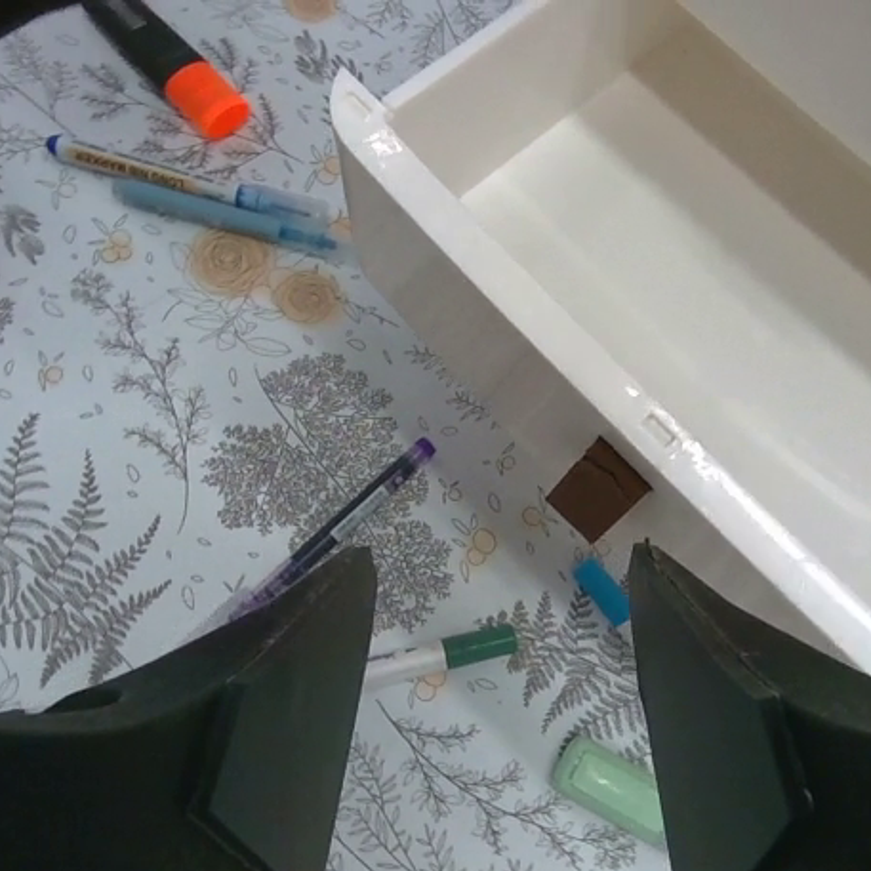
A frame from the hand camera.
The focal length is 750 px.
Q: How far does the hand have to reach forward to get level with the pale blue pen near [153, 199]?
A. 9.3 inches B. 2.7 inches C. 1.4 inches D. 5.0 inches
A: A. 9.3 inches
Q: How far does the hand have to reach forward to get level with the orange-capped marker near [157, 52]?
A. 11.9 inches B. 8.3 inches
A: A. 11.9 inches
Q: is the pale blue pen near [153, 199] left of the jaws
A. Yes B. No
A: A. Yes
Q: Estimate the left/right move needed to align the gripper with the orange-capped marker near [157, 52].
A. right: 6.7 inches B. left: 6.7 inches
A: B. left: 6.7 inches
